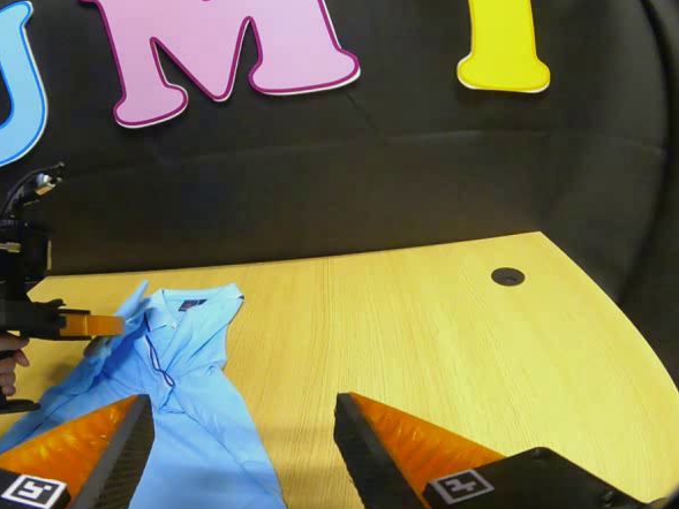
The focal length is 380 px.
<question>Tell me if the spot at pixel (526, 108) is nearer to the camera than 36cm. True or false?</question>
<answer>False.</answer>
